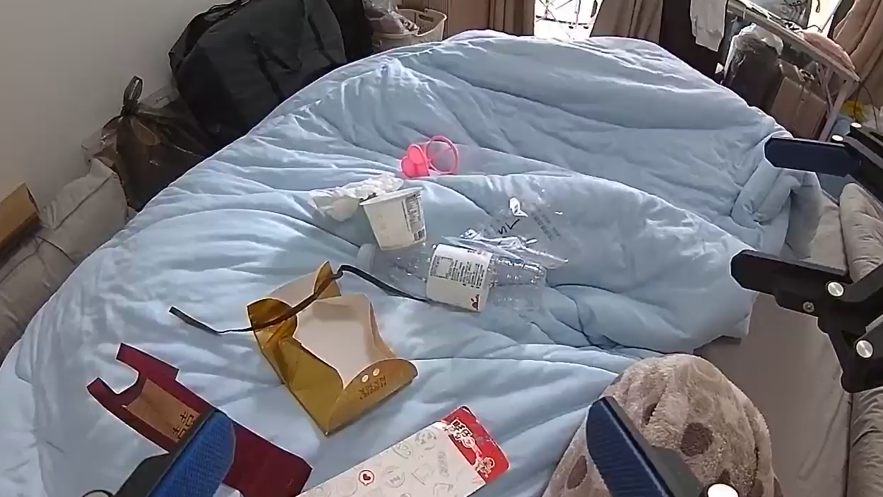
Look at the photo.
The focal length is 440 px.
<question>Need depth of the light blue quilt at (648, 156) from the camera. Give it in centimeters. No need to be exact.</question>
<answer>57cm, roughly.</answer>
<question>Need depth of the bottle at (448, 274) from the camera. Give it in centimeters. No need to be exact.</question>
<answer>44cm, roughly.</answer>
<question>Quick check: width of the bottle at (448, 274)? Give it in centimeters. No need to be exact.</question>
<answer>Around 6cm across.</answer>
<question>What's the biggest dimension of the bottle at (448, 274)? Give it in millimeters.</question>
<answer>Somewhere around 215mm.</answer>
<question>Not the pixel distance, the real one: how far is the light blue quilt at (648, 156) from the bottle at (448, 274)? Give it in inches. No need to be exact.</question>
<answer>Roughly 16in in a straight line.</answer>
